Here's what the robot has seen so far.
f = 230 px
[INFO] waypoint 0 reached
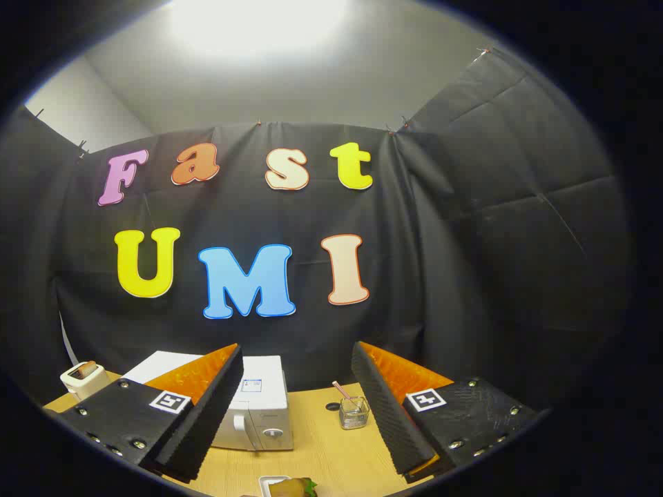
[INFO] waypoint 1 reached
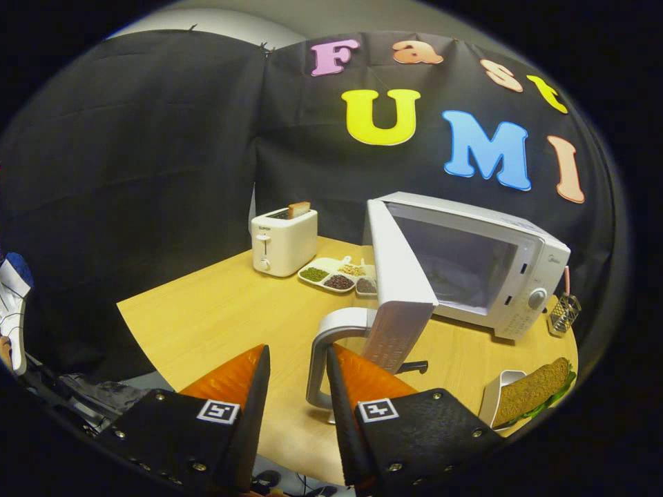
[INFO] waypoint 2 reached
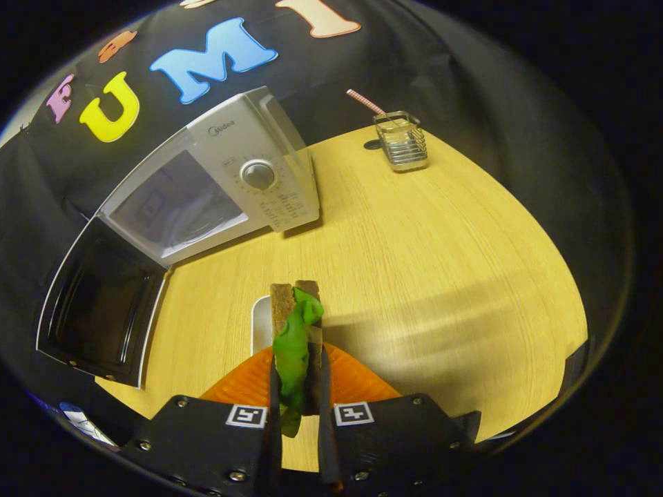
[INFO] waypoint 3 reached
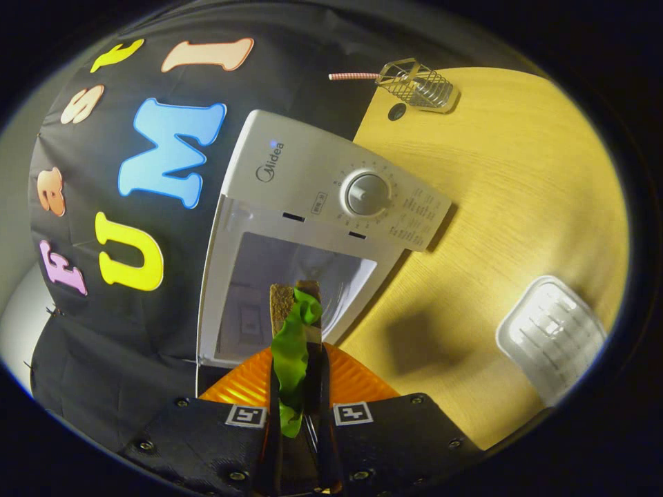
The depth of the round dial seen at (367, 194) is 18.8 cm.
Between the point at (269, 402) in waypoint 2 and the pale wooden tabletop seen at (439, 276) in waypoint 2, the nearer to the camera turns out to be the point at (269, 402) in waypoint 2.
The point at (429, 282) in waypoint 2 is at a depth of 24.5 cm.
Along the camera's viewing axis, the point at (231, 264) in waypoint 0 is 76.1 cm out.
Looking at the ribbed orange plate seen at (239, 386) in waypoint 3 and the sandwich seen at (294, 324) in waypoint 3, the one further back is the sandwich.
